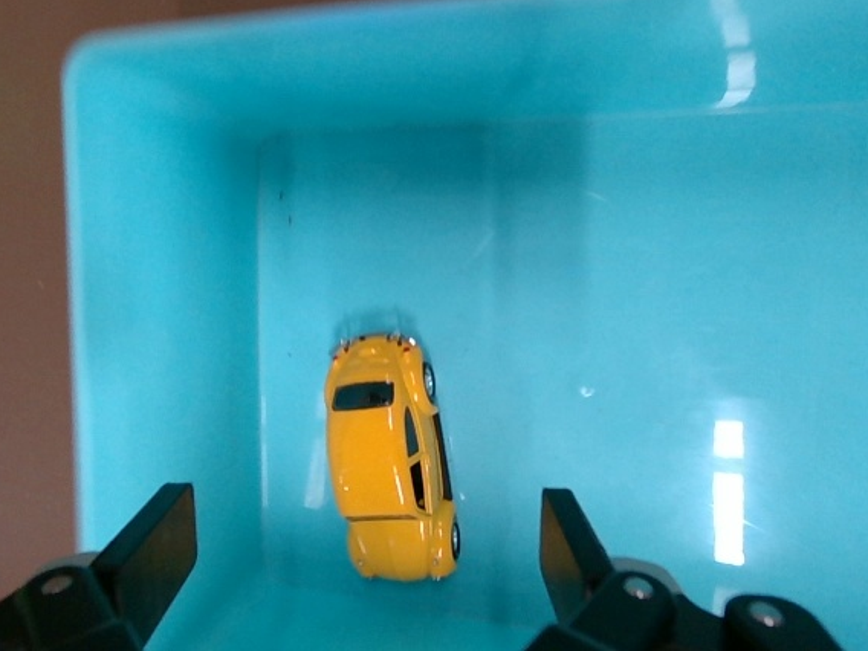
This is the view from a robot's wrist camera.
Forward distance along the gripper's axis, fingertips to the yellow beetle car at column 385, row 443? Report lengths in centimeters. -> 6.8 centimeters
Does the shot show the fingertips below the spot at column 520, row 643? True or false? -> false
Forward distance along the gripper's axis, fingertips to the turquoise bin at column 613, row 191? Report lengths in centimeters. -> 7.8 centimeters
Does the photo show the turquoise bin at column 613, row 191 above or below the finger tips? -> above
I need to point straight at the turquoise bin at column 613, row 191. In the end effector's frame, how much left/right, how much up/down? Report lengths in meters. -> right by 0.091 meters, up by 0.088 meters
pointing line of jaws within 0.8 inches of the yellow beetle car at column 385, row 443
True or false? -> true
